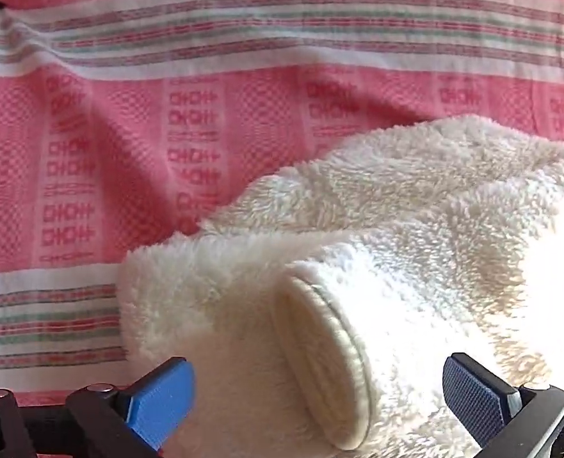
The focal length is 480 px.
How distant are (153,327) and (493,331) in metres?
0.16

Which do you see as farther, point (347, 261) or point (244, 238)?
point (244, 238)

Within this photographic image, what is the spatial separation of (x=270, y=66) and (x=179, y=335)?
23.4cm

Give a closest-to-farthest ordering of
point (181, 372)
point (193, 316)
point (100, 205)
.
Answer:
point (181, 372), point (193, 316), point (100, 205)

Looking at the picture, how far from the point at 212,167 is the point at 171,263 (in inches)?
4.72

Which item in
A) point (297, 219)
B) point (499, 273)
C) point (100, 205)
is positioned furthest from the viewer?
point (100, 205)

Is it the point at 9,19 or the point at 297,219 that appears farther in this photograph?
the point at 9,19

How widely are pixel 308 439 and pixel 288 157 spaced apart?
8.76 inches

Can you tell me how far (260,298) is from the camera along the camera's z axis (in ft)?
0.75

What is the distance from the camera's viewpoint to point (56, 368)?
259 mm

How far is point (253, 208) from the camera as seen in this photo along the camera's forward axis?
268 millimetres

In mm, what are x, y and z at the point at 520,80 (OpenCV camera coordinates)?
(208, -134, 369)

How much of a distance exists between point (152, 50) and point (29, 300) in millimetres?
225

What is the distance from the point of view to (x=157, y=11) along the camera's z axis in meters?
0.36

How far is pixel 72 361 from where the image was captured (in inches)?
10.34

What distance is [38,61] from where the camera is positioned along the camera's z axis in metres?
0.34

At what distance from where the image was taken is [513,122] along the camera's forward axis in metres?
0.37

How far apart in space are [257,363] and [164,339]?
53mm

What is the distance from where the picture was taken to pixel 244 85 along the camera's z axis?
37.4cm

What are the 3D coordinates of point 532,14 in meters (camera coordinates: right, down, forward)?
(0.216, -0.193, 0.348)

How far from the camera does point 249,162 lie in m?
0.35

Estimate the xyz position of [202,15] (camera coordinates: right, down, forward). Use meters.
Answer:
(-0.067, -0.176, 0.361)

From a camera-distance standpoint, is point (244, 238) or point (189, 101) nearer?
point (244, 238)
